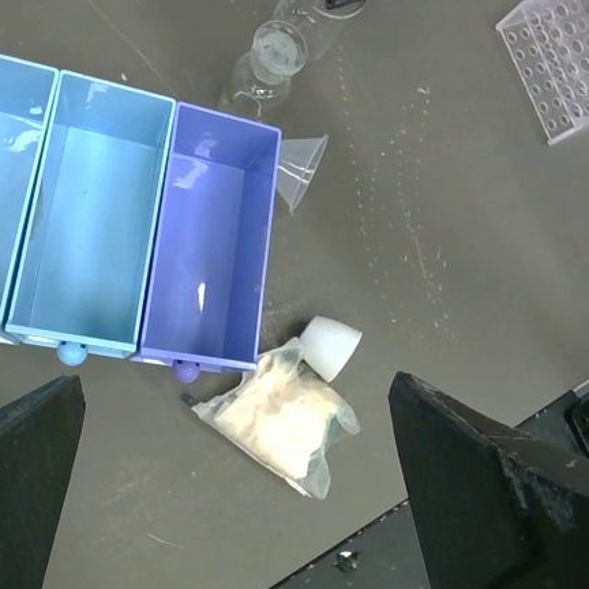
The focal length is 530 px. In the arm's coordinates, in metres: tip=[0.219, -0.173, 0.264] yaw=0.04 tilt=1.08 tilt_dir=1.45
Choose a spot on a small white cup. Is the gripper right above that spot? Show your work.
Small white cup: at (327, 340)
Going straight down, the gripper lands at: (142, 408)
Offset right in the picture ≈ 0.130 m
Offset up in the picture ≈ 0.049 m
Picture right, in the arm's axes = (cos(yaw), sin(yaw)) = (cos(0.04), sin(0.04)) = (0.999, 0.040)
Picture up, in the arm's axes = (-sin(yaw), cos(yaw)) = (-0.040, 0.999)
Move = offset right × picture right + offset up × picture up = 0.130 × (0.999, 0.040) + 0.049 × (-0.040, 0.999) = (0.128, 0.054) m
New position = tip + move = (0.219, -0.173) + (0.128, 0.054) = (0.347, -0.119) m
Length of the move = √(0.128² + 0.054²) = 0.139 m
Lined up (within 0.02 m)? 0.139 ≥ 0.02, so no
